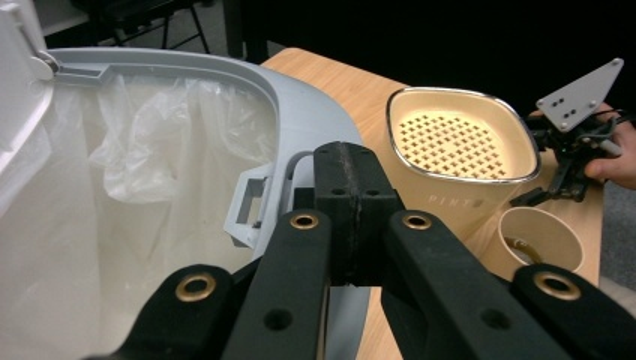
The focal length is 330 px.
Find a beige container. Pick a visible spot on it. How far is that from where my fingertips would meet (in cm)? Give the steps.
Where the fingertips would meet: pixel (347, 186), depth ≈ 11.2 cm
Beige container: pixel (462, 143), depth ≈ 35.1 cm
Ahead = object depth - fingertip depth = 35.1 - 11.2 = 23.9 cm
Right of the fingertips ≈ 14.6 cm
Down from the fingertips ≈ -4.2 cm
Straight-line distance = √(ahead² + right² + down²) = √(23.9² + 14.6² + (-4.2)²) = 28.3 cm
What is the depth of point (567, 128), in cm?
35.9
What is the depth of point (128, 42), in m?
1.922
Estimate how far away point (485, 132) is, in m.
0.364
